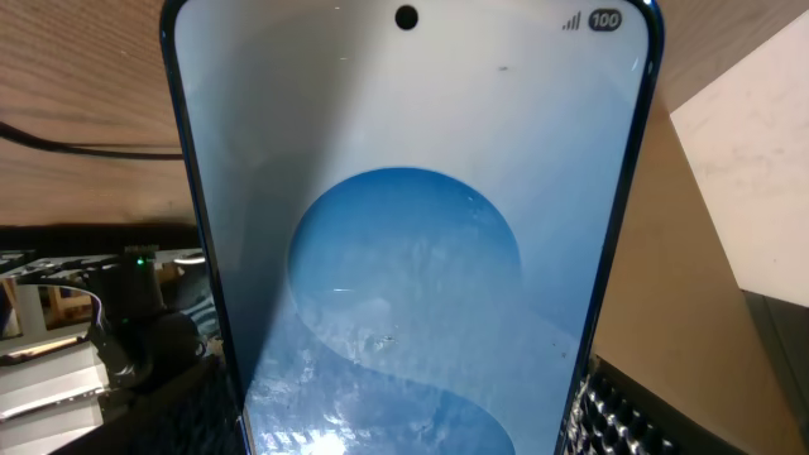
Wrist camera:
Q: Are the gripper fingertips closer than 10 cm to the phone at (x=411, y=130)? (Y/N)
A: Y.
